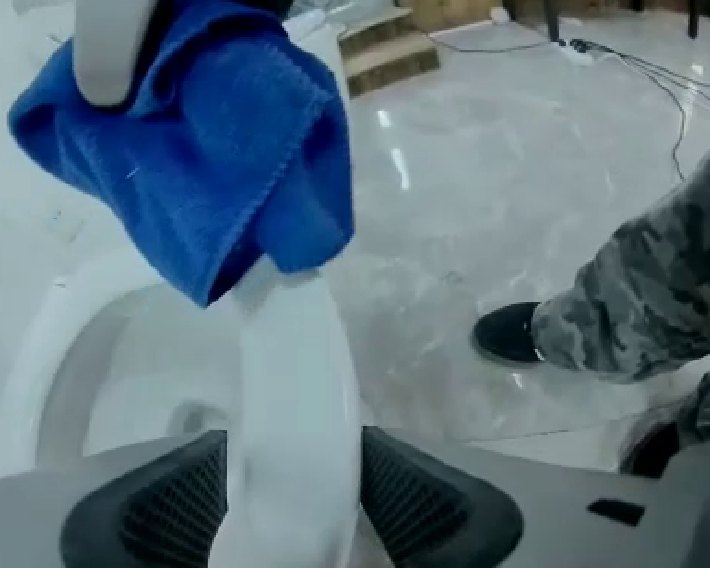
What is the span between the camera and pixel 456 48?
3.569ft

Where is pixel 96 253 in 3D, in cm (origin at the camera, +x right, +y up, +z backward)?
(-65.6, 8.4, -52.7)

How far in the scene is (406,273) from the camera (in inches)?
23.82

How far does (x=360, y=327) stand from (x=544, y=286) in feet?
1.21

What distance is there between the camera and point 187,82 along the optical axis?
7.8cm

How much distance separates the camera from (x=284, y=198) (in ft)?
0.36

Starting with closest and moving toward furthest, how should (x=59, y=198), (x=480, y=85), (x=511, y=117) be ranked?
(x=59, y=198), (x=511, y=117), (x=480, y=85)

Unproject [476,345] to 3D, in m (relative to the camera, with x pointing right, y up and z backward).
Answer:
(0.219, -0.108, -0.490)

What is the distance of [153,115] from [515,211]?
27.05 inches

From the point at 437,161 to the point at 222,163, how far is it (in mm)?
774

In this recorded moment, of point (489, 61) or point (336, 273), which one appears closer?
point (336, 273)

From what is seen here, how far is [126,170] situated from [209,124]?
4.1 centimetres

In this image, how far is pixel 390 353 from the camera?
1.734 ft

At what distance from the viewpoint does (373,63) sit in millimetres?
1027

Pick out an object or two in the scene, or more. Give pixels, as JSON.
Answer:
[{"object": "toilet seat", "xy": [297, 390]}]

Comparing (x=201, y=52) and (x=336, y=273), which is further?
(x=336, y=273)

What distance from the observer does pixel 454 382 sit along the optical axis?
0.47 m

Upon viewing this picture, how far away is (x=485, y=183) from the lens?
66.2cm
